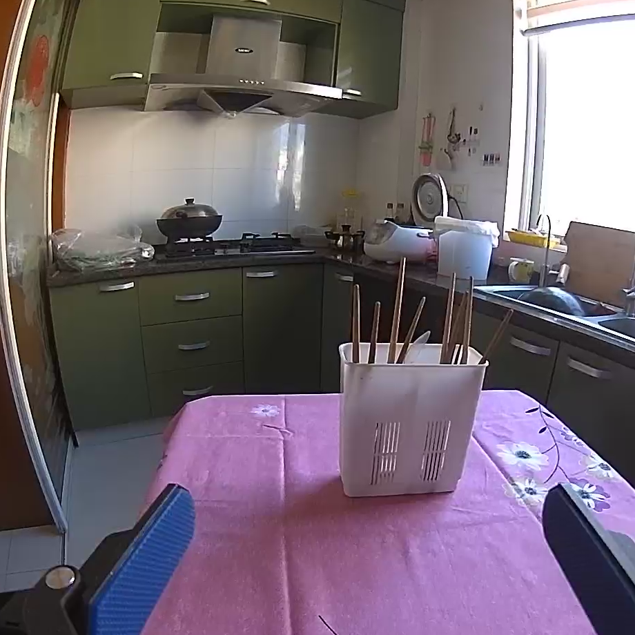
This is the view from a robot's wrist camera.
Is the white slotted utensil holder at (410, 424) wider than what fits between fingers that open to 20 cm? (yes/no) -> no
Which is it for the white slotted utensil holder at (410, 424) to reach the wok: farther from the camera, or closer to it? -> farther
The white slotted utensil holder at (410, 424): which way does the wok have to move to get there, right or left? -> right
